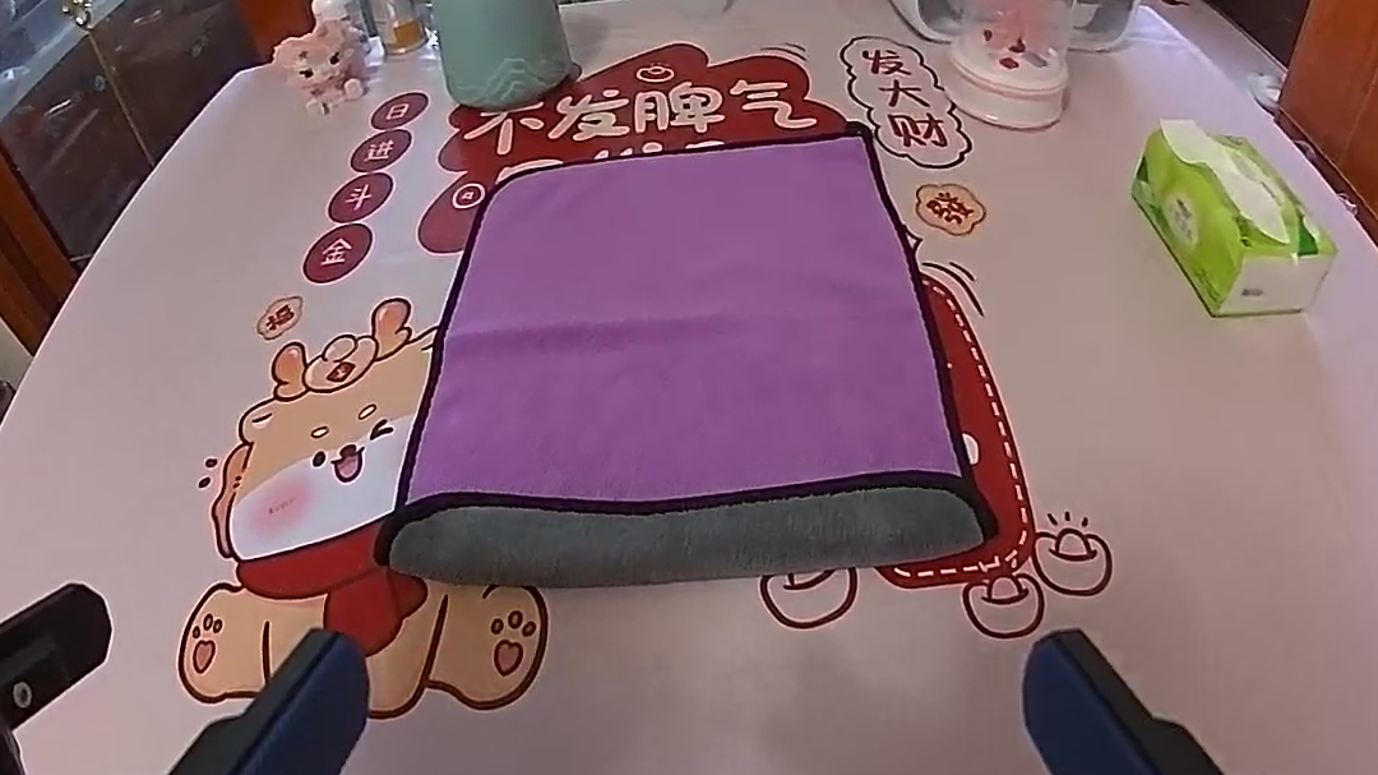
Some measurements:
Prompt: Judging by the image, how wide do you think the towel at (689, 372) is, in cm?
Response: 29.4

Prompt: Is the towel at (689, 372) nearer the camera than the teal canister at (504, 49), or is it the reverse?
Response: towel

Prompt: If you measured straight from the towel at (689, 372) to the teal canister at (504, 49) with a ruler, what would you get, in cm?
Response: 34.8

